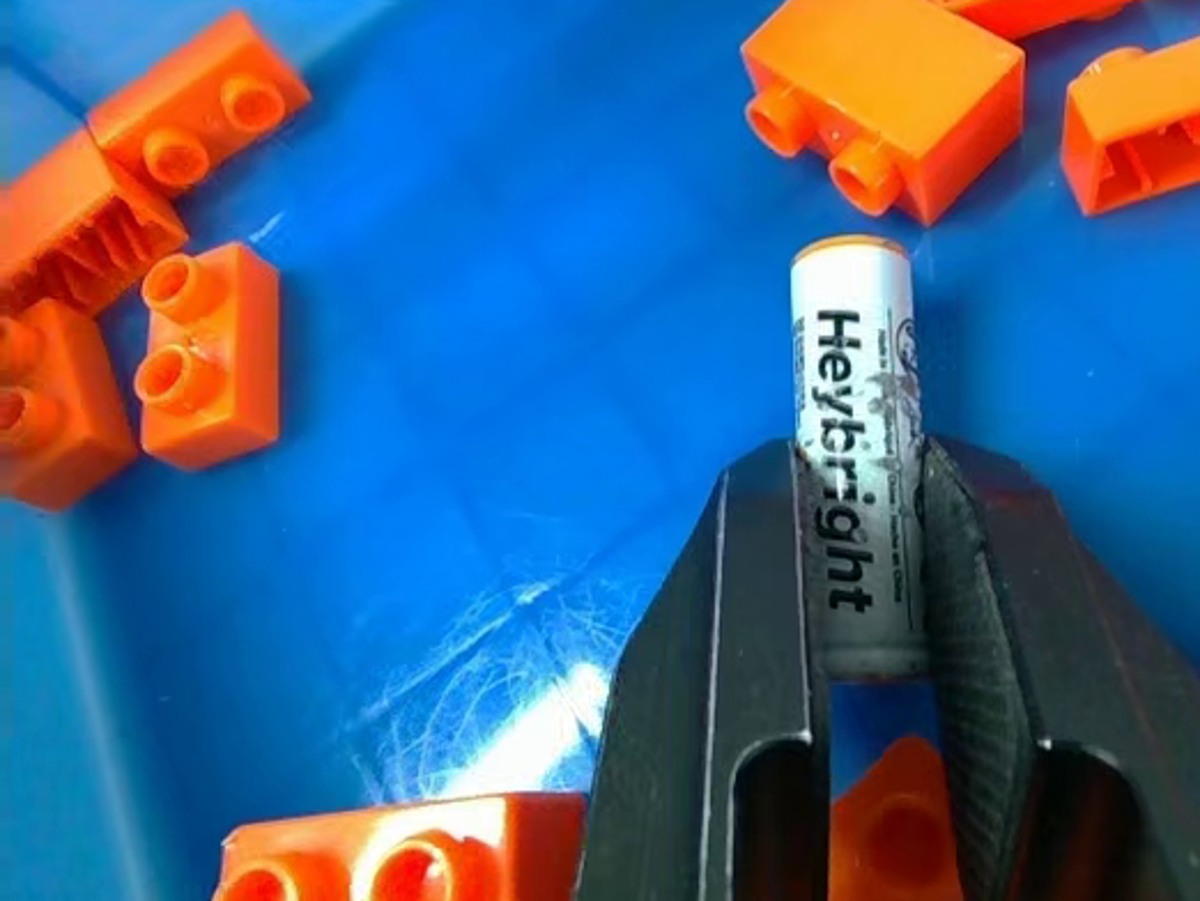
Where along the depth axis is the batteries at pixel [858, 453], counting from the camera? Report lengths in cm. 9.6 cm
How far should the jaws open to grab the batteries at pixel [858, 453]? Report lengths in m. 0.012 m
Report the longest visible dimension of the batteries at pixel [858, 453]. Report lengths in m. 0.048 m
